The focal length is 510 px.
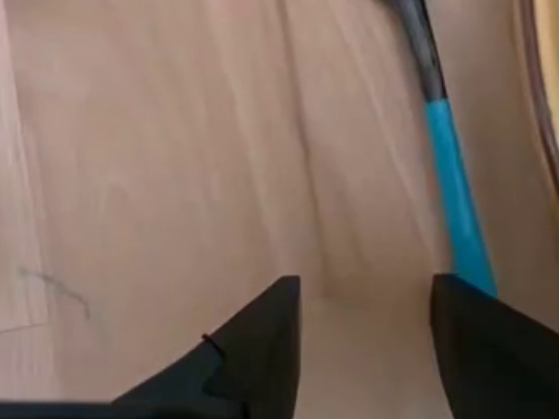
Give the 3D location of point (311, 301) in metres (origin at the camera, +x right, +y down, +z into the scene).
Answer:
(0.007, 0.021, 0.117)

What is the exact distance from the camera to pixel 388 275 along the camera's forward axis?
11.4 cm

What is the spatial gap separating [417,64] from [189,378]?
0.274ft

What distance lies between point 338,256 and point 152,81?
0.061 metres

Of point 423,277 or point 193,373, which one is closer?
point 193,373

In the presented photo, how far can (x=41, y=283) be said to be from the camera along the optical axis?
0.421ft

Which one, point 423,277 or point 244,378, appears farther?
point 423,277

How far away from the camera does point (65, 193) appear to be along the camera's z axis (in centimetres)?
12.8

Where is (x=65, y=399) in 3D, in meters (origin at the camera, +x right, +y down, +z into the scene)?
(-0.051, 0.046, 0.126)

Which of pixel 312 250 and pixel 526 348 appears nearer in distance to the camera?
pixel 526 348

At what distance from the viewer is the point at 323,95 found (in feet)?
0.388

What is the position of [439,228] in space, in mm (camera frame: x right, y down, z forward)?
(36, 4, 113)

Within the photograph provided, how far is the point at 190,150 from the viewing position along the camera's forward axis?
123 millimetres

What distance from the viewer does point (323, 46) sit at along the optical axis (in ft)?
0.389

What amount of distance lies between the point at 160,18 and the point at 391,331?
92mm

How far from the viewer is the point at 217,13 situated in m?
0.123

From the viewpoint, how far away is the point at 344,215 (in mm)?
117

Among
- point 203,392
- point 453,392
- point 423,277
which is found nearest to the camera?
point 203,392

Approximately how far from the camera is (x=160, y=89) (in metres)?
0.125

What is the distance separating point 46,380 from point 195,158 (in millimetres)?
65

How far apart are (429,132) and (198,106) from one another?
5.4 centimetres

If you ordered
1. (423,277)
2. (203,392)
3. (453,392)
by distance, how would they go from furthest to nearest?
(423,277), (453,392), (203,392)

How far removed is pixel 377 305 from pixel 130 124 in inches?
2.86
